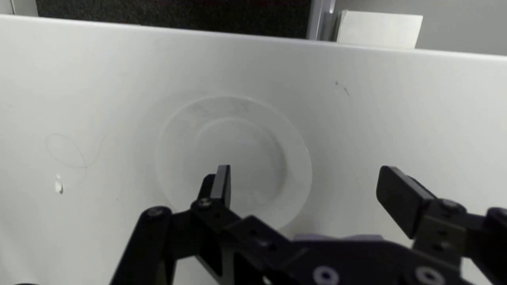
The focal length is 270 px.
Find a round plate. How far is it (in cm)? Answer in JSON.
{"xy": [242, 154], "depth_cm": 32.3}
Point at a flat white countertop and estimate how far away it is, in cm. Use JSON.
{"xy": [376, 103], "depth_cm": 27.8}
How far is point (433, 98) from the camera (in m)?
0.267
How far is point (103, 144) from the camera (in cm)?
36.0
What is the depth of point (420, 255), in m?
0.078
